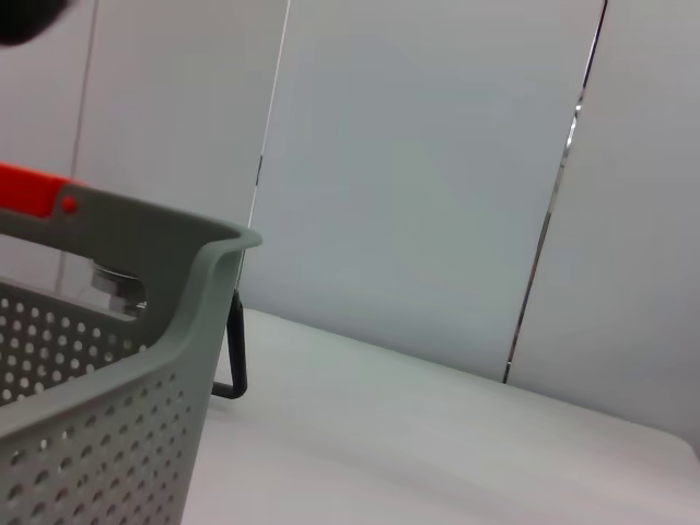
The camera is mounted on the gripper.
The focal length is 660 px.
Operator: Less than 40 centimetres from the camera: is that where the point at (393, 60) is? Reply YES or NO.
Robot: NO
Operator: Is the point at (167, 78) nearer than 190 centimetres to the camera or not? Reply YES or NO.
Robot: YES
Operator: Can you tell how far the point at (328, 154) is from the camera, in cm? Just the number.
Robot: 88.6
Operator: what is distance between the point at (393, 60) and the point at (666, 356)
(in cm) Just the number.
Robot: 48.4
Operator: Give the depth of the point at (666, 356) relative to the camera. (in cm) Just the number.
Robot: 78.0
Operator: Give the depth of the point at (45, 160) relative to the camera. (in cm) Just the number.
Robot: 57.4
